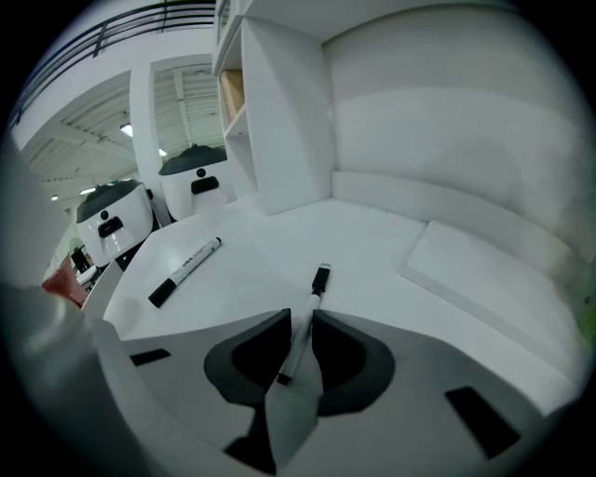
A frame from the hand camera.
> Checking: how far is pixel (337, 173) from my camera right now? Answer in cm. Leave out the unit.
38.6
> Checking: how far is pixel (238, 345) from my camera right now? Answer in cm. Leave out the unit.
5.6
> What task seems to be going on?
Picking up a marker
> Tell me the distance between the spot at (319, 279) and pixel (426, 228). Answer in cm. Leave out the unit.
25.8
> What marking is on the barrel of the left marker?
It has dark printing along its white barrel.
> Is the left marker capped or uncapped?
Capped
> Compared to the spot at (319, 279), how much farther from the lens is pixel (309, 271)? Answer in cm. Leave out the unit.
2.4
